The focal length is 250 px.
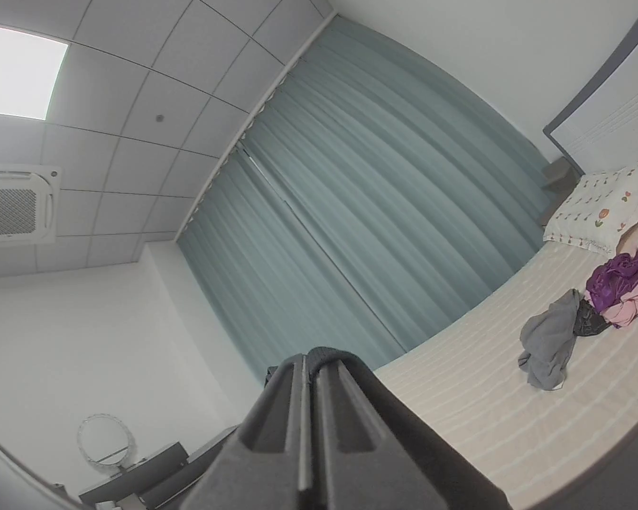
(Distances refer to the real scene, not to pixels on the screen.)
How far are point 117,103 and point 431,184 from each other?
2.385 meters

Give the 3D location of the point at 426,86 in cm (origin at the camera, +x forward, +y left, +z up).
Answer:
(152.0, -83.4, 124.5)

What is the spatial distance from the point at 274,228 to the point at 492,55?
6.849 feet

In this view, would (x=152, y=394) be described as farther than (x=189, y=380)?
No

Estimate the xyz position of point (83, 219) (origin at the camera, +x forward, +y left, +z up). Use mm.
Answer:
(1760, 2278, 290)

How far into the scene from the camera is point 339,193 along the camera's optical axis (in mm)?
1947

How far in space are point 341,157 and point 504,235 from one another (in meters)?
1.348

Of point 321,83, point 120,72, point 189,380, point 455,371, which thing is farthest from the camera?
point 189,380

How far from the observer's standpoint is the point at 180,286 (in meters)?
2.688

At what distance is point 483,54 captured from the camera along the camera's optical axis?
3.060 ft

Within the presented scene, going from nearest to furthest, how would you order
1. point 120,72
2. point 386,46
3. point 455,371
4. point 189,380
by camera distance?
point 455,371 → point 120,72 → point 386,46 → point 189,380

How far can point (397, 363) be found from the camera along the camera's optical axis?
148.6 cm

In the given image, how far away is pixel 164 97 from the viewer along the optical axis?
4.849 ft

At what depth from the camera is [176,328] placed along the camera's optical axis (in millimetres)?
2483

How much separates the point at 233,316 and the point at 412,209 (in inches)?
84.47

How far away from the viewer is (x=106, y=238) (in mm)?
2138

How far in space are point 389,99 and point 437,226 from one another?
1.044 meters

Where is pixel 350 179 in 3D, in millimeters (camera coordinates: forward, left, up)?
(1891, -257, 597)

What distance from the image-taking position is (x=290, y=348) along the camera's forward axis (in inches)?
91.64

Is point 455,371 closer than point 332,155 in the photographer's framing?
Yes

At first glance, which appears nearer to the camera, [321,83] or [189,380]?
[321,83]

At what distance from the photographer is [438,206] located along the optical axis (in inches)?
64.16

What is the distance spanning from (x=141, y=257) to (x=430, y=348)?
10.918 ft
